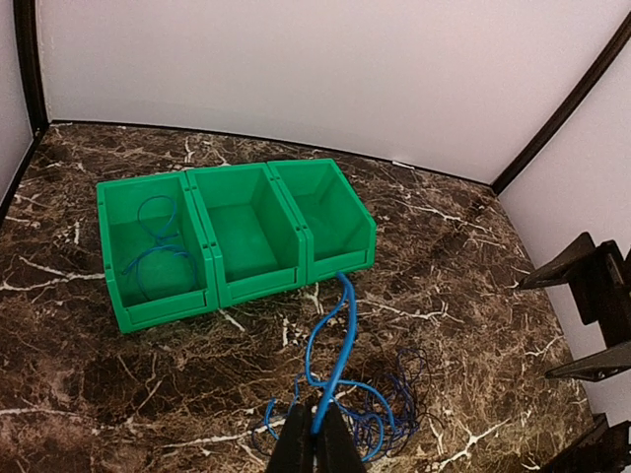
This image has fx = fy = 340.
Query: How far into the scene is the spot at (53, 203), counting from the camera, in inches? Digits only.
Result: 16.0
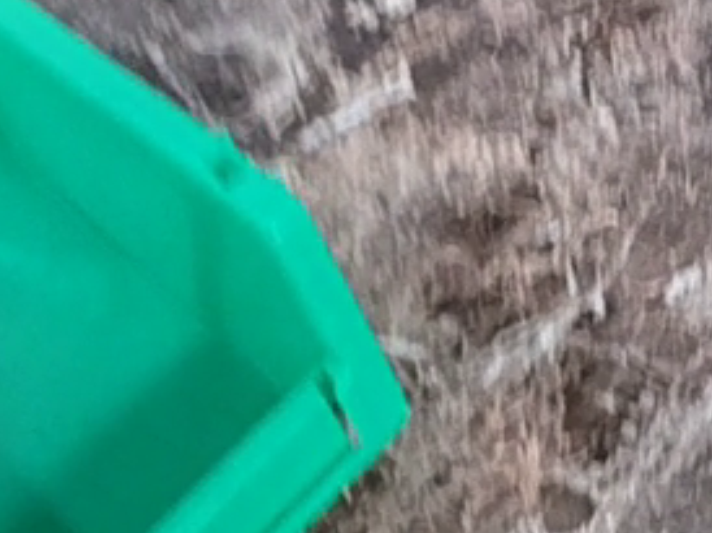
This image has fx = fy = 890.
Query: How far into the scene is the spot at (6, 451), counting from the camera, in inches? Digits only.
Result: 8.6
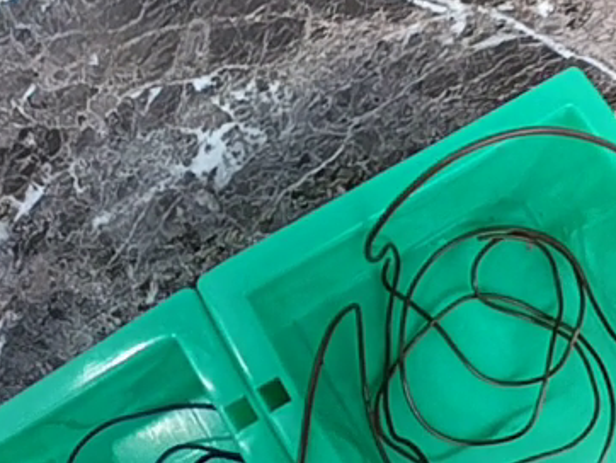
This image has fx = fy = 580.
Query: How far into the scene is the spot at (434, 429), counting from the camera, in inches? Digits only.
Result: 8.0
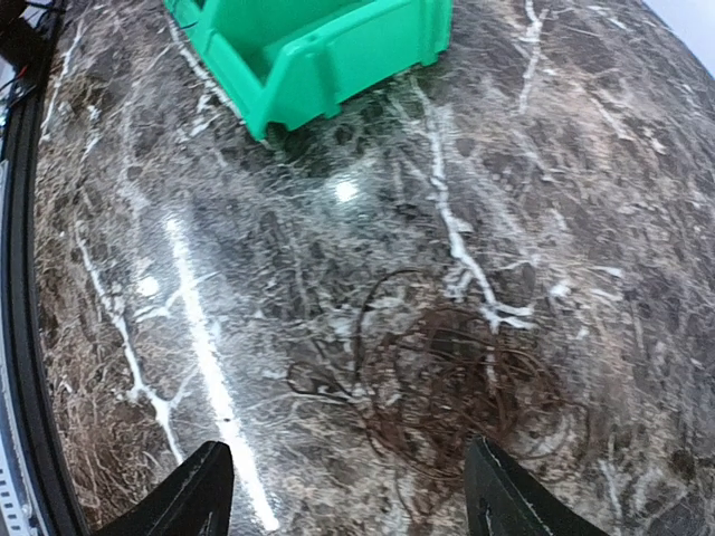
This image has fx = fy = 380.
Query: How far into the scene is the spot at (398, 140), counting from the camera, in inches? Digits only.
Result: 9.9
